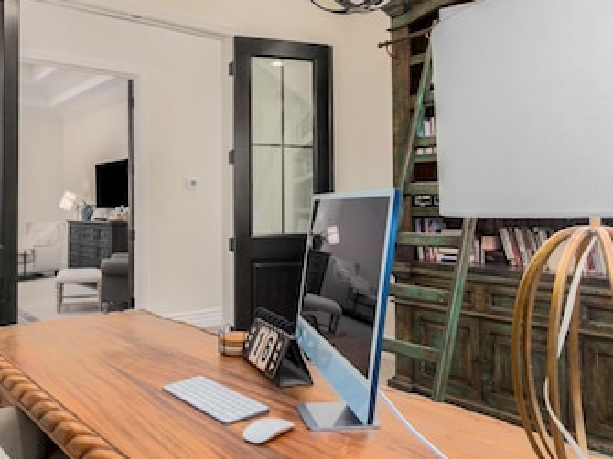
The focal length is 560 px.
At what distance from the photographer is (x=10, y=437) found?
1.33m

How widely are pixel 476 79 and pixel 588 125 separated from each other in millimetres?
159

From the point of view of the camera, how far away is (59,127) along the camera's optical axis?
29.4ft

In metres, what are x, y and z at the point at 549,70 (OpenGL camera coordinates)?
(0.28, 0.19, -0.69)

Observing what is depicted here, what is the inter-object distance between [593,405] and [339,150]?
2.44 m

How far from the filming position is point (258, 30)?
399cm

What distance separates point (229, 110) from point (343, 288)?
2980mm

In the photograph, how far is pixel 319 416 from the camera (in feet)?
3.70

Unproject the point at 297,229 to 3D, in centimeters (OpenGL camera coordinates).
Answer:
(-9, 1, -426)

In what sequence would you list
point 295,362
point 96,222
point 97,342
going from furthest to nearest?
point 96,222, point 97,342, point 295,362

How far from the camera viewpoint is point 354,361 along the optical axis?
1046 millimetres

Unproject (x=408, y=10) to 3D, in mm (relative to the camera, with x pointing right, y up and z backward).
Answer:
(600, 1322, -3419)

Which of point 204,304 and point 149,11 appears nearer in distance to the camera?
point 149,11

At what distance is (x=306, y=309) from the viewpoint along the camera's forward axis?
1.32 m

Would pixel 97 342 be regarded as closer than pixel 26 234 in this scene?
Yes

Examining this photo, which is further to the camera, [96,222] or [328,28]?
[96,222]

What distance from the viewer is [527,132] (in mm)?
716

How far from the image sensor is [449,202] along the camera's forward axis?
868mm

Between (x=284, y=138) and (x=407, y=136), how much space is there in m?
1.07

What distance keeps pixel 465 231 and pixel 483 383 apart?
1.82 metres

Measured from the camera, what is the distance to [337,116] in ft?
14.6

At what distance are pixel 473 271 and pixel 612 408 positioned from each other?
82 cm

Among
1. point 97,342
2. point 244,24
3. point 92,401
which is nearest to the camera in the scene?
point 92,401
